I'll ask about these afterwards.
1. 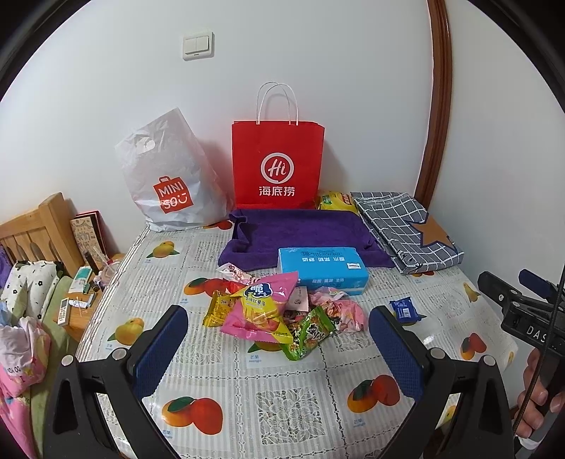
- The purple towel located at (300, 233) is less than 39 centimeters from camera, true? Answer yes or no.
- No.
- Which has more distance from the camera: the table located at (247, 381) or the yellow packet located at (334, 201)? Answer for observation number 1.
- The yellow packet.
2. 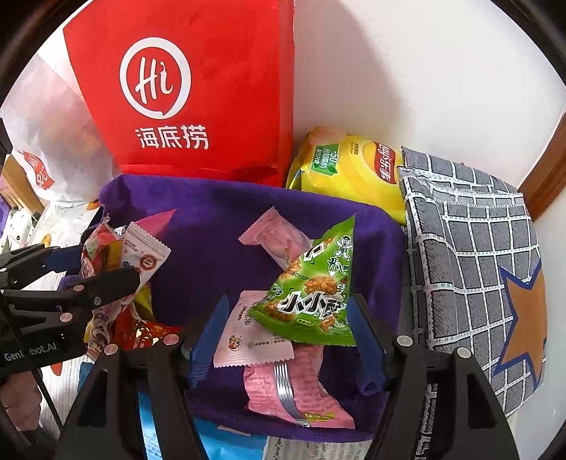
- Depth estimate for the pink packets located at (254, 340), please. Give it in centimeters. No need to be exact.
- 12 centimeters.
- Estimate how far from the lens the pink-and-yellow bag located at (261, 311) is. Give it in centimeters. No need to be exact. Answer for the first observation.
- 26 centimeters.
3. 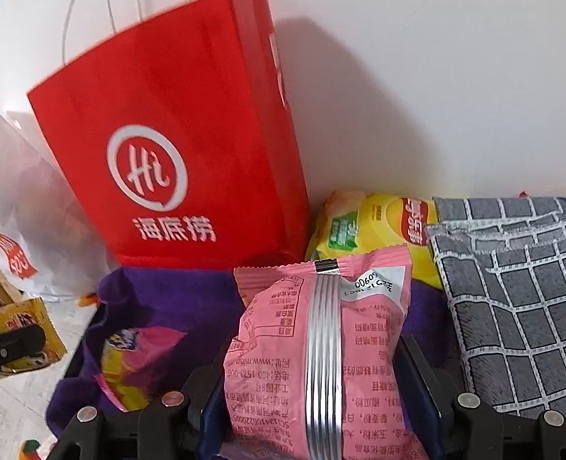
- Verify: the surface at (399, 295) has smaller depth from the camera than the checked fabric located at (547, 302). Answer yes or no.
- Yes.
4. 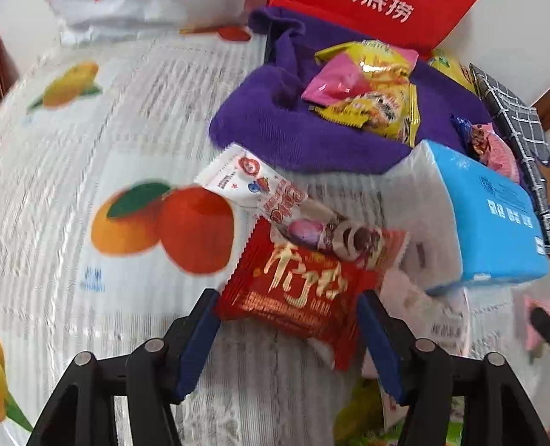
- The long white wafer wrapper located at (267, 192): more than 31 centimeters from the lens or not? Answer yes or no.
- No.
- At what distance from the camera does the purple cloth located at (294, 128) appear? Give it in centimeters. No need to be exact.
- 14 centimeters.
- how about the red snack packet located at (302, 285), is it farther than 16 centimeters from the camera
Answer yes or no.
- No.
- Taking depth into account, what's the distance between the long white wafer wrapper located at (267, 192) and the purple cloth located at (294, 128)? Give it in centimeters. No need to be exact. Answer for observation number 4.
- 4 centimeters.
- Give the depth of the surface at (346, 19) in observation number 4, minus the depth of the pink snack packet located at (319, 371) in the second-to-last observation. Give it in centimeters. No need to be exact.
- 15 centimeters.
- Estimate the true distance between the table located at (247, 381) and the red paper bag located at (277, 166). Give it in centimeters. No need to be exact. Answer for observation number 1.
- 47 centimeters.
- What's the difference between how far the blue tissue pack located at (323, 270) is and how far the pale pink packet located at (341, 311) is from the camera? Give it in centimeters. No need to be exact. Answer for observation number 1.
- 6 centimeters.
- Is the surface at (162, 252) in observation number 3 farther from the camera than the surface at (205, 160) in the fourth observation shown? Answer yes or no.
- Yes.
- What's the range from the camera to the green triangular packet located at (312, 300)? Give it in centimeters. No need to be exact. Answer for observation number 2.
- 12 centimeters.
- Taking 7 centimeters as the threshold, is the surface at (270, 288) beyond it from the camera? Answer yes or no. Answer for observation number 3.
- Yes.
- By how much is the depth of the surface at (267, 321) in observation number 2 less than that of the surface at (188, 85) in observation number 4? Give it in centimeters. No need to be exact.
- 6 centimeters.
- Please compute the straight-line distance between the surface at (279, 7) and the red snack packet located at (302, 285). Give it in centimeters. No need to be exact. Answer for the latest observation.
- 28 centimeters.
